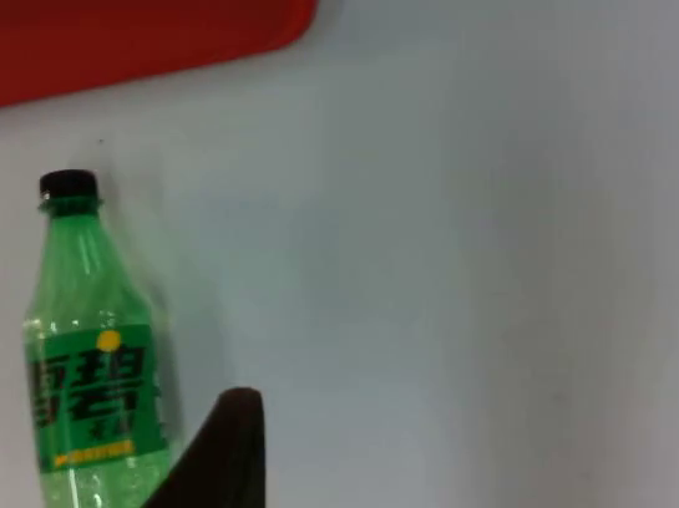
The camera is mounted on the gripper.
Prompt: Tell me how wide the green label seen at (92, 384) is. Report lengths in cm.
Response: approx. 5.8 cm

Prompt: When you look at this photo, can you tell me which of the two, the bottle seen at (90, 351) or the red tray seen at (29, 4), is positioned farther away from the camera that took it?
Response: the red tray

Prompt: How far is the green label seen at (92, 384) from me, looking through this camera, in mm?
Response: approx. 354 mm

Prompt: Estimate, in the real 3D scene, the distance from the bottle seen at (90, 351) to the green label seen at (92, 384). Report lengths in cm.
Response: approx. 1.5 cm

